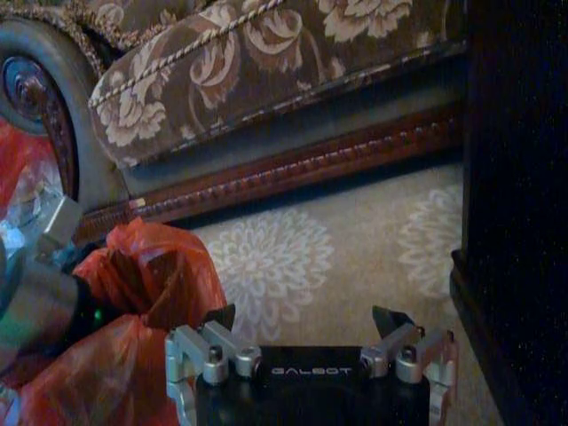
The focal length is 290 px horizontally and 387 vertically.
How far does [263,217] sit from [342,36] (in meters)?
0.490

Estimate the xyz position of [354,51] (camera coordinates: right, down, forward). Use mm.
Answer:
(148, -274, 631)

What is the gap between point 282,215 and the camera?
94.0 centimetres

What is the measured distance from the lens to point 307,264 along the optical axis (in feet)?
2.401

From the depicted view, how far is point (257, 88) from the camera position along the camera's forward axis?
682 mm

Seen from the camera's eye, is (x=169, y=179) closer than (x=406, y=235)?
No

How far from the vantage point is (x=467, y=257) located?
470mm

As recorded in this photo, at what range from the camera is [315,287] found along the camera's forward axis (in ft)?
2.183

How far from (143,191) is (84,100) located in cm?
24.6

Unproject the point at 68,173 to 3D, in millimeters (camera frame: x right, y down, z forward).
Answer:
(-692, -107, 906)

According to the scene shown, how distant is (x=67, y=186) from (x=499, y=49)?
44.46 inches

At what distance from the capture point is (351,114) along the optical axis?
0.774 meters

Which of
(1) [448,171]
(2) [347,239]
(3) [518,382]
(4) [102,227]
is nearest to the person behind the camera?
(3) [518,382]

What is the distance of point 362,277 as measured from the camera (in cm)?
64.5

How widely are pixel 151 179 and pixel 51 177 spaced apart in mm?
449

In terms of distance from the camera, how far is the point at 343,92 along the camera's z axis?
26.87 inches

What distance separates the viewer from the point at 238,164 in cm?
86.1

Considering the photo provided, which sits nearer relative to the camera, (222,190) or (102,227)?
(222,190)

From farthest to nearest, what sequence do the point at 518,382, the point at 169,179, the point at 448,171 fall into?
the point at 169,179 → the point at 448,171 → the point at 518,382

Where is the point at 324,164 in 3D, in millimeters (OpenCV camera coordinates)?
(106, -114, 819)

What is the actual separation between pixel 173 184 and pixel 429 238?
736 millimetres

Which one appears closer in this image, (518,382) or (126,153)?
(518,382)

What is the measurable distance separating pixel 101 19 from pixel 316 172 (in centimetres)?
68.2
